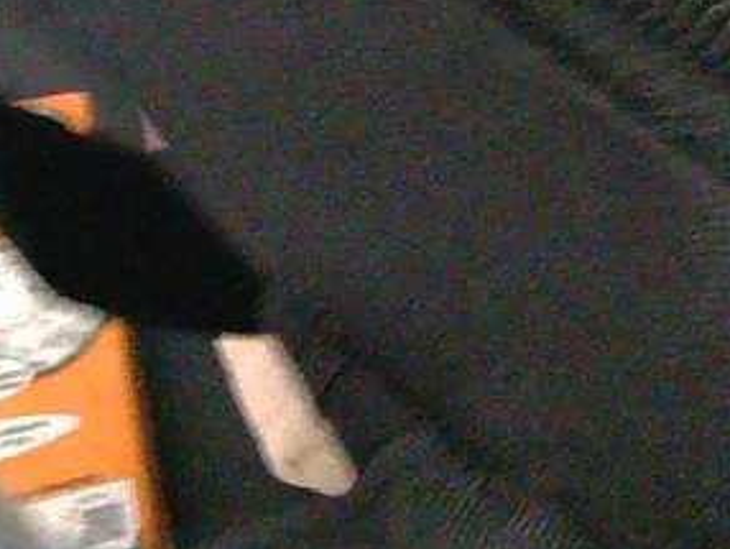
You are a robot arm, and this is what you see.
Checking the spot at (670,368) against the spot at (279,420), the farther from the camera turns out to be the spot at (279,420).
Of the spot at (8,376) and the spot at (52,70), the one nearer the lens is the spot at (8,376).
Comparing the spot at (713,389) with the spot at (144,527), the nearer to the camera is the spot at (713,389).
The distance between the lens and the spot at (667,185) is 6.8cm.
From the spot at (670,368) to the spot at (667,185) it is 1.4cm.
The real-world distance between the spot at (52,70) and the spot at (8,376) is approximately 14.7cm.
